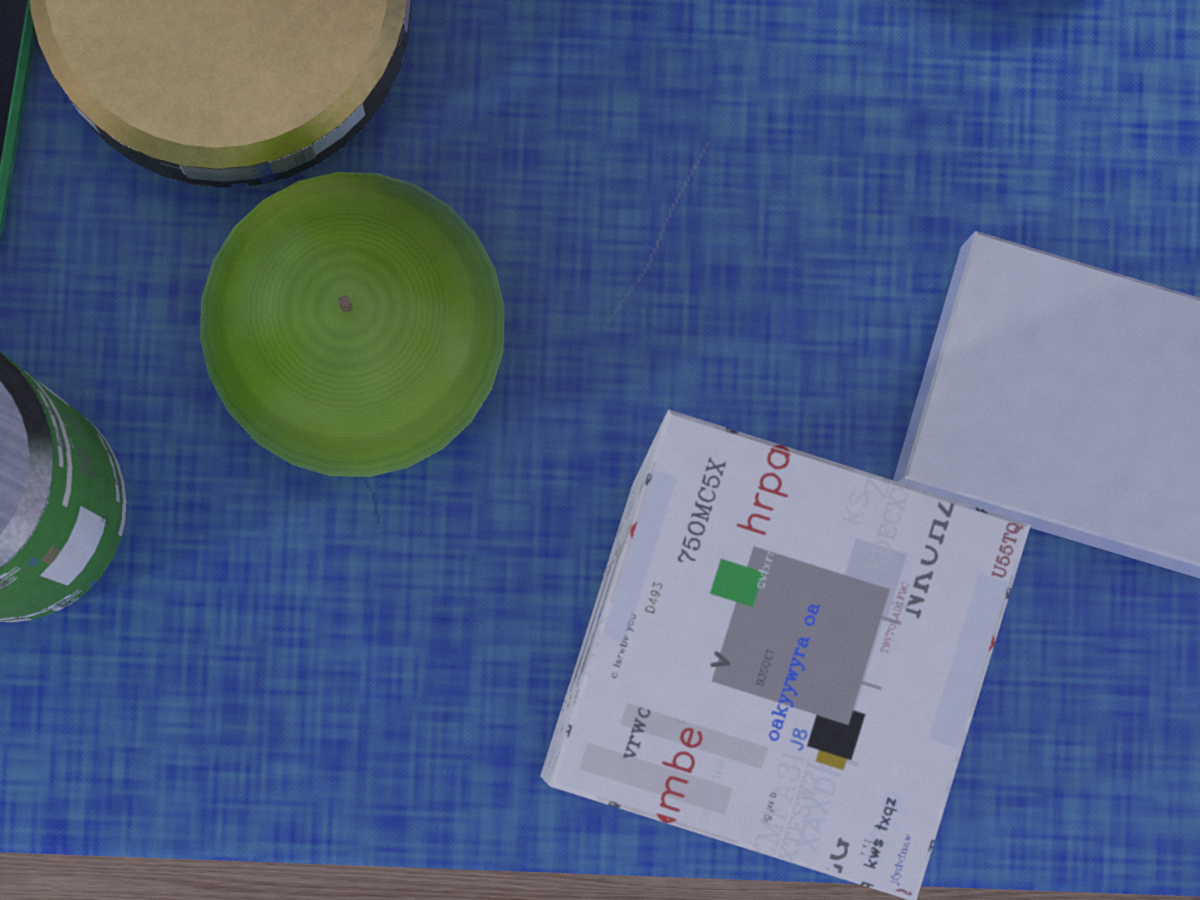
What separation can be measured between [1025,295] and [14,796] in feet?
0.843

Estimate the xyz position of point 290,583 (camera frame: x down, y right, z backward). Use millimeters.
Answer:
(31, -71, -784)

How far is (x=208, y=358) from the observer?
0.749 metres

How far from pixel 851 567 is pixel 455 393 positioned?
0.522ft

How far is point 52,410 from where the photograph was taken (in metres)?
0.674

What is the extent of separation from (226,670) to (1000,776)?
0.590 ft

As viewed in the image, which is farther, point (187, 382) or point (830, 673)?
point (187, 382)

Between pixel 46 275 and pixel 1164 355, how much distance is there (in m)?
0.257

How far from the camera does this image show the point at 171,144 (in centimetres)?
75.8

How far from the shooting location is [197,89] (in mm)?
758

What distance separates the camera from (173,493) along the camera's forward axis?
2.577 feet

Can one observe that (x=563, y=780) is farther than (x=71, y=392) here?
No

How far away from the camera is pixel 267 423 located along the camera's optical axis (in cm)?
74.0

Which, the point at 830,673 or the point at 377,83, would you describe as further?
the point at 377,83

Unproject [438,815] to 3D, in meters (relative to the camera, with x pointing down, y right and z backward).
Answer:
(0.084, -0.037, -0.781)

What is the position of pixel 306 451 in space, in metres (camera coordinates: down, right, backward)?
(0.000, -0.064, -0.743)

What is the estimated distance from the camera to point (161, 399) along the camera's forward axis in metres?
0.787

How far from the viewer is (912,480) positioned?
76.5 cm

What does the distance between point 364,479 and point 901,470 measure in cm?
12.4

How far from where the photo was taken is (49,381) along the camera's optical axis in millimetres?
787

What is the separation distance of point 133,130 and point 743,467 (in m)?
0.213
